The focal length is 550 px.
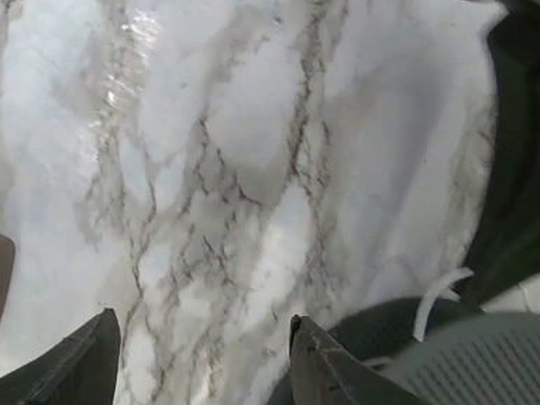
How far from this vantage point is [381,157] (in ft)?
0.98

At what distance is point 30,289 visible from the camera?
0.23 m

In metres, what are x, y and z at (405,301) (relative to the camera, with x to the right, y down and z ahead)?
(0.073, 0.054, 0.300)

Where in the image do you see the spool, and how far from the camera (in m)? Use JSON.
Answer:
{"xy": [506, 367], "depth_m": 0.238}

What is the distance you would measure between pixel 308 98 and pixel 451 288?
0.12 m

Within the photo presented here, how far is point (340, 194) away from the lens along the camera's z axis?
0.29m

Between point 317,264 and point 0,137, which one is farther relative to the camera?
point 317,264

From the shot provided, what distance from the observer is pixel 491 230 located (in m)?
0.21

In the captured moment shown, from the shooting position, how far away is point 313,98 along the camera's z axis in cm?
28.8

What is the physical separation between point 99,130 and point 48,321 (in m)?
0.09

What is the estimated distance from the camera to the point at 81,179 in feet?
0.80

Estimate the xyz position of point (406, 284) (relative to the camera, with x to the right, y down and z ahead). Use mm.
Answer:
(74, 45, 302)

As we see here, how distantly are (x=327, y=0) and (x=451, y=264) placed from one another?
0.510 ft

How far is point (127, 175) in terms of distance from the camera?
25.2cm

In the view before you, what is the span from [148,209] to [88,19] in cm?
8.9

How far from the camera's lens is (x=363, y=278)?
0.29 m

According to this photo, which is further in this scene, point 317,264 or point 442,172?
point 442,172

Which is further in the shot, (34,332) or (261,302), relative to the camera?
(261,302)
